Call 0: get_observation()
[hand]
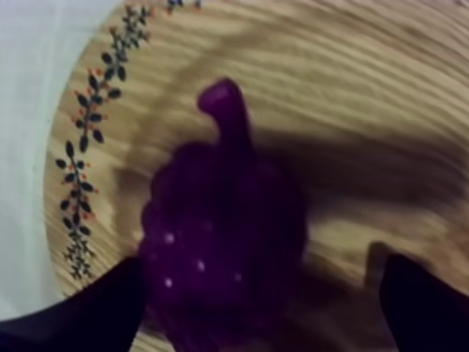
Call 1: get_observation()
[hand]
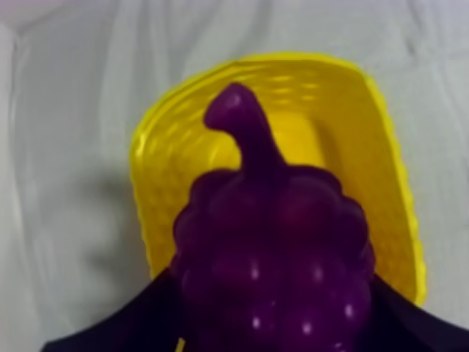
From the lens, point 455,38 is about 310 mm away.
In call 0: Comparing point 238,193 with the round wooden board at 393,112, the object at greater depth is the round wooden board at 393,112.
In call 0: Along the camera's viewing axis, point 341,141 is 161 mm out.
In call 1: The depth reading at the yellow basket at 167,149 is 286 mm.
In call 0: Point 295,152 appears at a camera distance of 167 mm.
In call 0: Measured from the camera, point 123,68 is 178 mm away.
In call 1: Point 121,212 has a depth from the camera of 374 mm.
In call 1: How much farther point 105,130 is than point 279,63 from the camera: 134 mm.
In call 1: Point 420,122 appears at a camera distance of 316 mm.
